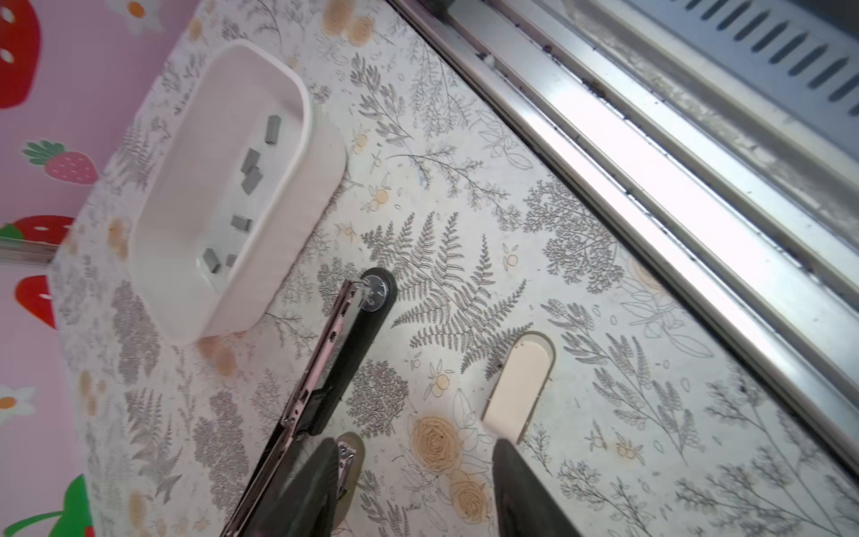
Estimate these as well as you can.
vertical aim offset for the white tray at x=307, y=106, gripper frame = 3.8 inches up
the staples at x=251, y=166 up/down offset (gripper frame) = 1.8 inches up
TCP advance needed to reach the white tray at x=307, y=106 = 7.5 inches
the small cream stapler at x=517, y=385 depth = 6.8 inches
forward reach from the jaw tips to the staples at x=251, y=166 = 11.5 inches
the staples at x=251, y=166 sideways correction = 7.1 inches left
